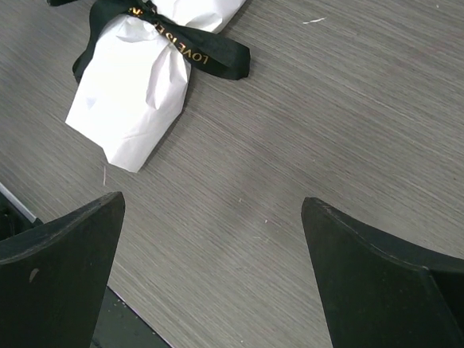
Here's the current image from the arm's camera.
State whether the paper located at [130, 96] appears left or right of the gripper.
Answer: Left
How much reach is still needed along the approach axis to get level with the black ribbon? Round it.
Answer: 20 cm
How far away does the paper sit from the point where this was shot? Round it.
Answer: 30 cm
